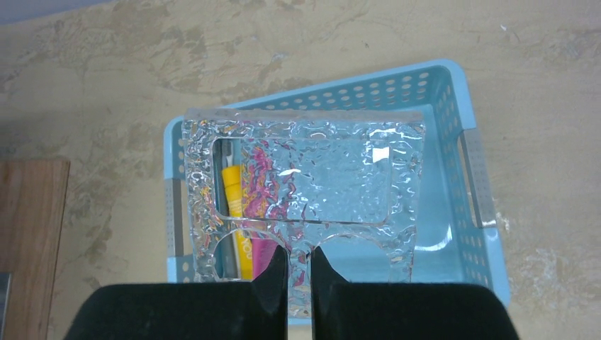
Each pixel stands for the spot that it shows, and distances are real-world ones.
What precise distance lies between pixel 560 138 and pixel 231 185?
1.092 feet

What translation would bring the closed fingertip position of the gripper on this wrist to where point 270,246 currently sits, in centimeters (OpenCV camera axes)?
(-1.4, -0.4, -0.8)

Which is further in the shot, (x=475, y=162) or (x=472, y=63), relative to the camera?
(x=472, y=63)

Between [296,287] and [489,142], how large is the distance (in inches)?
11.10

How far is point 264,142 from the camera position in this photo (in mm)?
129

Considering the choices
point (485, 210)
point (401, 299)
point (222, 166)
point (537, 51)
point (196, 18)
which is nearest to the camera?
point (401, 299)

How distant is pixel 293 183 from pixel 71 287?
0.478 meters

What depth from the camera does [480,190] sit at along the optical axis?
23.9 cm

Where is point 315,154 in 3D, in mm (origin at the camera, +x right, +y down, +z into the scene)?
(4, -8, 129)

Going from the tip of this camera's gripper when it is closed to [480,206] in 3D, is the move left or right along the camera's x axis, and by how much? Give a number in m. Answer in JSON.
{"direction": "right", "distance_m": 0.138}

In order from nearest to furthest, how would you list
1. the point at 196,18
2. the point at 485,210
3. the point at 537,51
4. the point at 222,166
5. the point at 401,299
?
the point at 401,299
the point at 222,166
the point at 485,210
the point at 537,51
the point at 196,18

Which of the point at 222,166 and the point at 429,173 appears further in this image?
the point at 429,173

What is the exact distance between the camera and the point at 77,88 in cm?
49.0

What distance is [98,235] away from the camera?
43.7 cm

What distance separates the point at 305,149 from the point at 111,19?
536 millimetres

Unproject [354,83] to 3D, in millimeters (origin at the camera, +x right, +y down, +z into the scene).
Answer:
(45, -82, 282)

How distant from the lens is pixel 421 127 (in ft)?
0.390

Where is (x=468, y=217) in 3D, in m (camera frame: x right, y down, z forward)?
(0.143, 0.039, 0.269)

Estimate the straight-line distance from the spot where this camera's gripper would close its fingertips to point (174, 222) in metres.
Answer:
0.208

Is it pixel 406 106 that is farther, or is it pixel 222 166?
pixel 406 106

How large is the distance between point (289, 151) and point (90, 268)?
1.481ft

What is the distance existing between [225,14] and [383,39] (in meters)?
0.226

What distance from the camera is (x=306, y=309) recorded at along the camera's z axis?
0.133 metres

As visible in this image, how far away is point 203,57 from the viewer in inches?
16.99

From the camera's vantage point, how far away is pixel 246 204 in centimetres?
13.6

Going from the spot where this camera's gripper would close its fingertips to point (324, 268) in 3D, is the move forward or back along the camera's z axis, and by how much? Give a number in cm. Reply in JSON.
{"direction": "back", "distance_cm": 4.1}

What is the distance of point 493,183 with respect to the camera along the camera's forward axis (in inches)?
12.28
